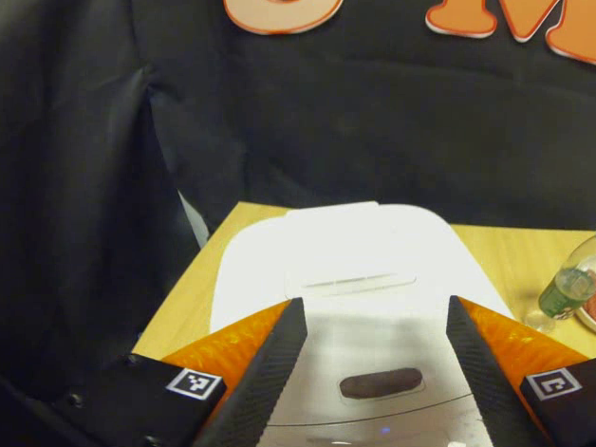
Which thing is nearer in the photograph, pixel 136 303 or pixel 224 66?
pixel 224 66

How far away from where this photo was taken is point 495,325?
0.346ft

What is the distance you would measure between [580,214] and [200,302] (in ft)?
2.564

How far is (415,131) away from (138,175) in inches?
27.75

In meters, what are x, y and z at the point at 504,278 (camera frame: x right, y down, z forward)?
(0.314, 0.112, 0.390)

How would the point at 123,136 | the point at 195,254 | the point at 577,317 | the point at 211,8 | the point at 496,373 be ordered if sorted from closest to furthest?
the point at 496,373 → the point at 577,317 → the point at 211,8 → the point at 123,136 → the point at 195,254

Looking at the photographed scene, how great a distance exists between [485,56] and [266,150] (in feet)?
1.674

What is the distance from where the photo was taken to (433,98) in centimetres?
42.9

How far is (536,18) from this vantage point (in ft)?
0.802

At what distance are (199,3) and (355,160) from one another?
21.50 inches

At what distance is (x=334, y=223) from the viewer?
0.304m

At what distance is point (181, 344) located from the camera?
403 millimetres

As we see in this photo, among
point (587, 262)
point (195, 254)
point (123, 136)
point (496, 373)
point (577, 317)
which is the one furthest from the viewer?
point (195, 254)

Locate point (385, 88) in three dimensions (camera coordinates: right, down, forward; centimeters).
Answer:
(14.1, -26.0, 45.3)

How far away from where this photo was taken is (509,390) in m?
0.064

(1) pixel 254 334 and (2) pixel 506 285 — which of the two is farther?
(2) pixel 506 285

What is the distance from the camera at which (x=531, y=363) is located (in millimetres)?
73

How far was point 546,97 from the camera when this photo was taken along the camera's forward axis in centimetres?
33.1

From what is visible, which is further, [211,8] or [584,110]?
[211,8]

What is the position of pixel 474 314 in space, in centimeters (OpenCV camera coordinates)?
(7.8, 5.2, 11.9)

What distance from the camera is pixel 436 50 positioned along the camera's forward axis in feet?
1.204

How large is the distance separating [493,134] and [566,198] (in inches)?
9.70

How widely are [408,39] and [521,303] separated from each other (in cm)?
50.6
